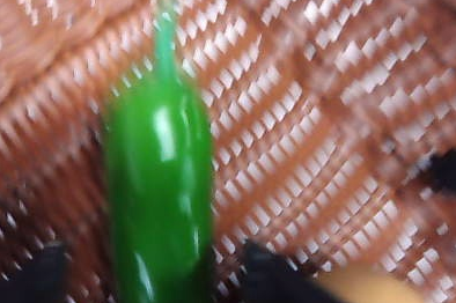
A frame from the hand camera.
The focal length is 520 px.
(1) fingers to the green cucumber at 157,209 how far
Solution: Roughly 2.5 inches
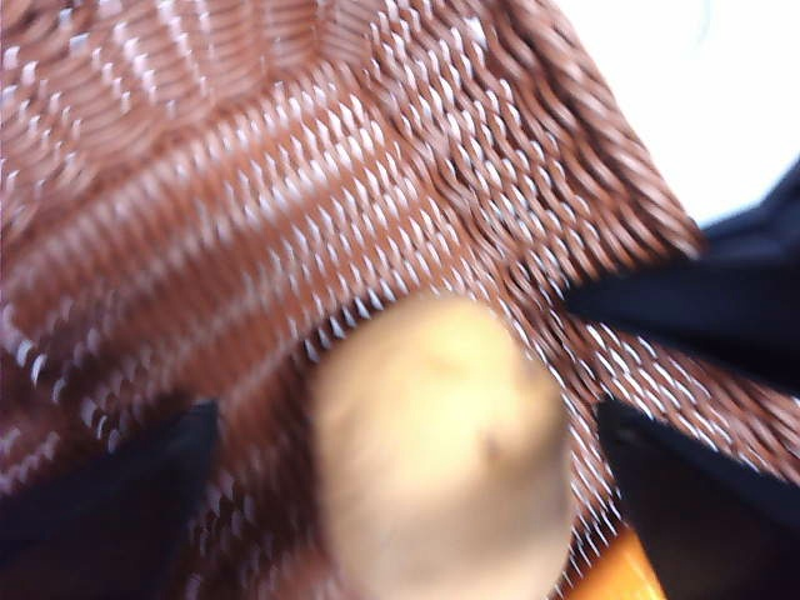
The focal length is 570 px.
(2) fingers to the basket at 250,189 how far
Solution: Roughly 2.9 inches
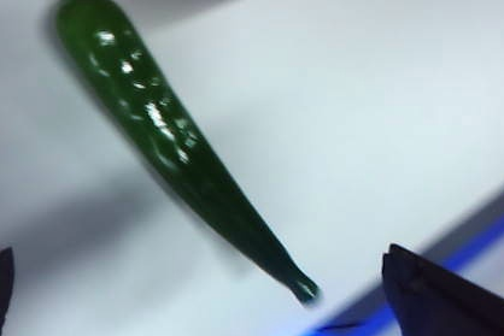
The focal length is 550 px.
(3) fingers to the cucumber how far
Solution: Roughly 4.2 inches
